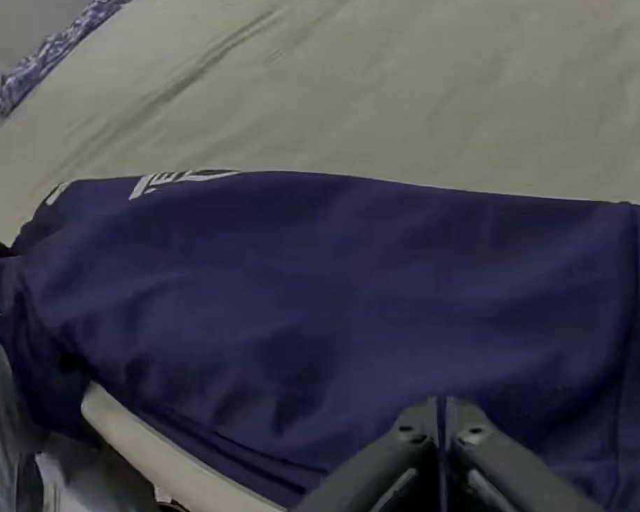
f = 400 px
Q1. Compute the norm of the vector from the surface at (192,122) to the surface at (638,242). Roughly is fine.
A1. About 442 millimeters.

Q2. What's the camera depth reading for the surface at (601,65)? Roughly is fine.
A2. About 308 millimeters.

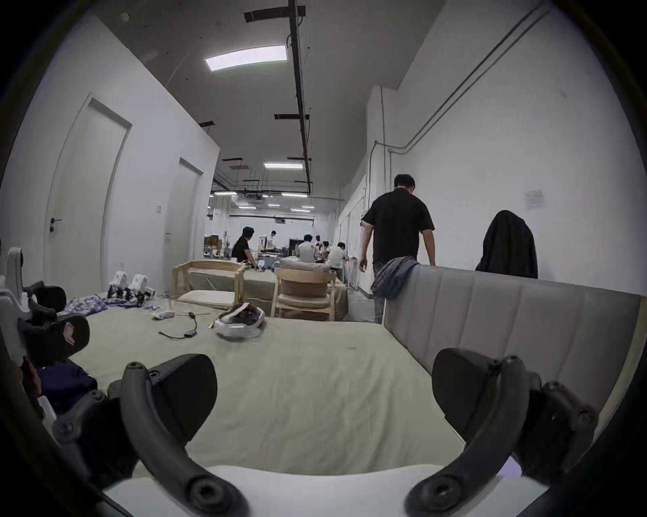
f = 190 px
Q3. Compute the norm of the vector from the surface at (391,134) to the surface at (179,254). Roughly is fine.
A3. About 5010 millimeters.

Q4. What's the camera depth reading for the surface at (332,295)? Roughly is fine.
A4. About 1675 millimeters.

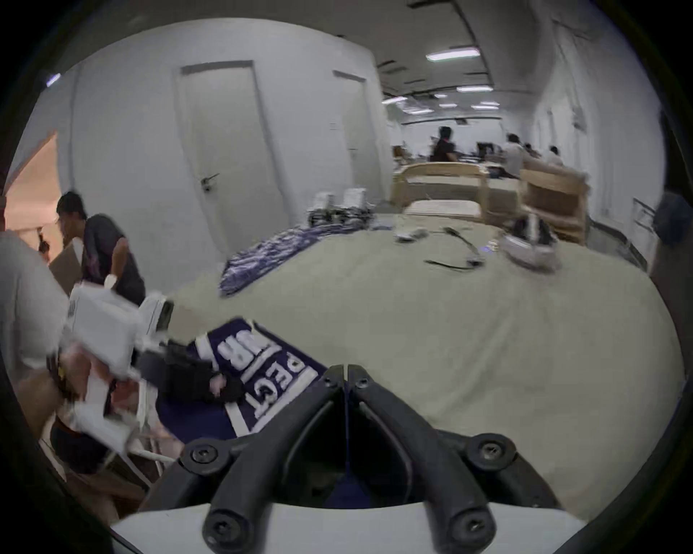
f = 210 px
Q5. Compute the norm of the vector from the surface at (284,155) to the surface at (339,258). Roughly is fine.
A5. About 1746 millimeters.

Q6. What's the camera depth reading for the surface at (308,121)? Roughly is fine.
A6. About 1879 millimeters.

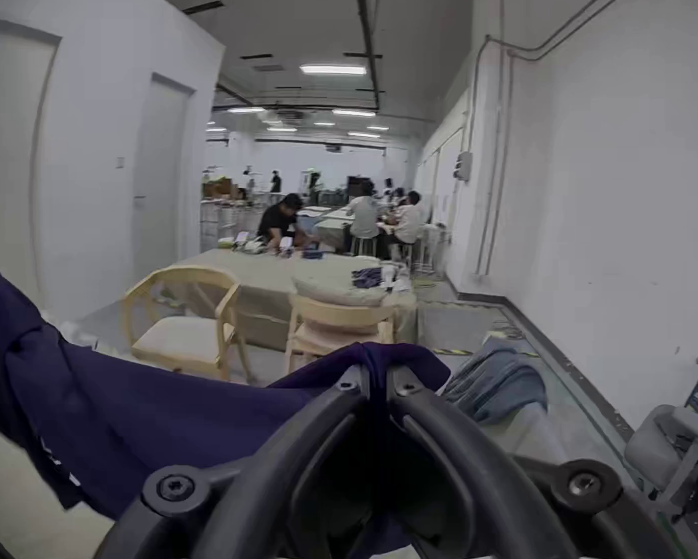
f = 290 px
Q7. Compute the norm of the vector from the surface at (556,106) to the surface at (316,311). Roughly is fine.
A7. About 2598 millimeters.

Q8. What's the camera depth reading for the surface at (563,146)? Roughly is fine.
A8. About 1747 millimeters.

